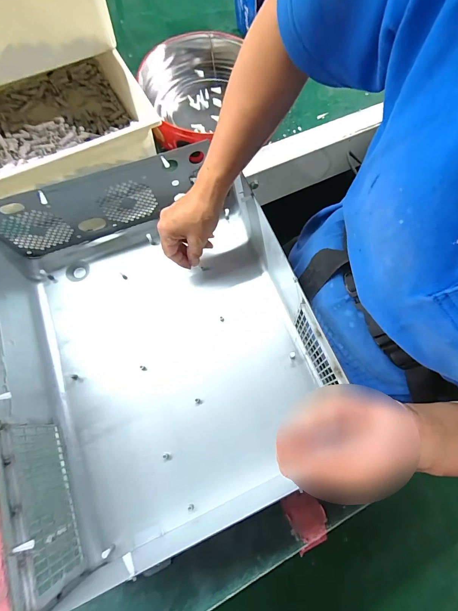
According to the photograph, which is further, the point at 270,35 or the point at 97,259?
the point at 97,259

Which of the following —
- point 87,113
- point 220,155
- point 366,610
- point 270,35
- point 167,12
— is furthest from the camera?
point 366,610

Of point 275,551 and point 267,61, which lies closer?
point 267,61

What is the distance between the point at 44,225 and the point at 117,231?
0.090 meters

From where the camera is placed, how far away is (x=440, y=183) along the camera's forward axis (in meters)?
0.139

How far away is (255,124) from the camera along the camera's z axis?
32.3cm

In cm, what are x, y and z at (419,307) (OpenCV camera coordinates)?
(12.6, 0.1, 17.8)

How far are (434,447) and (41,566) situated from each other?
0.347 metres

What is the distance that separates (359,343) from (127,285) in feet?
1.112

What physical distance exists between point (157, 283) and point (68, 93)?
1.413 ft

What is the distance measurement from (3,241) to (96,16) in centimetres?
33.4

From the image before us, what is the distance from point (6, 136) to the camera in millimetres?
584

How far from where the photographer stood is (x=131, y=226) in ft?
1.652

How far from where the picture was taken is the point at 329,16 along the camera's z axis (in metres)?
0.203

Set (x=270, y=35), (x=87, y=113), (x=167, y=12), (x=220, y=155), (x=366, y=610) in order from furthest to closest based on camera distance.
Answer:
(x=366, y=610) > (x=167, y=12) > (x=87, y=113) > (x=220, y=155) > (x=270, y=35)

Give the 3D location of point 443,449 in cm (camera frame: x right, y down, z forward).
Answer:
(17.1, 11.4, 21.2)

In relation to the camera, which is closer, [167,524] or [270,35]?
[270,35]

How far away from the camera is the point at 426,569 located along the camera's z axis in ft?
2.649

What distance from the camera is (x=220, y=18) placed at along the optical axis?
675mm

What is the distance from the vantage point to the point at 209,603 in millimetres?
329

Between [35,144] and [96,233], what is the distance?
0.196m

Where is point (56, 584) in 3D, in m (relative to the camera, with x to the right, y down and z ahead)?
(-0.144, 0.245, 0.292)

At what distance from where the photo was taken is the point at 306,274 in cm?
34.8
